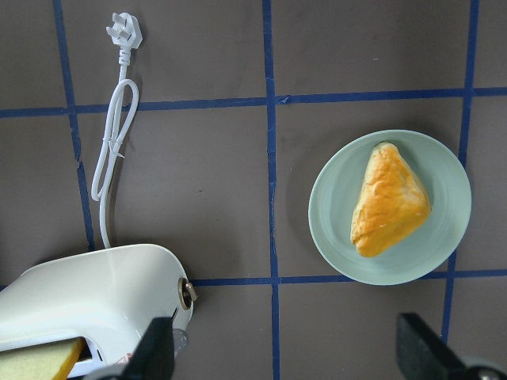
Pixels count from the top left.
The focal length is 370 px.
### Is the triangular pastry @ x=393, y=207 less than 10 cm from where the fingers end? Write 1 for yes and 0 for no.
0

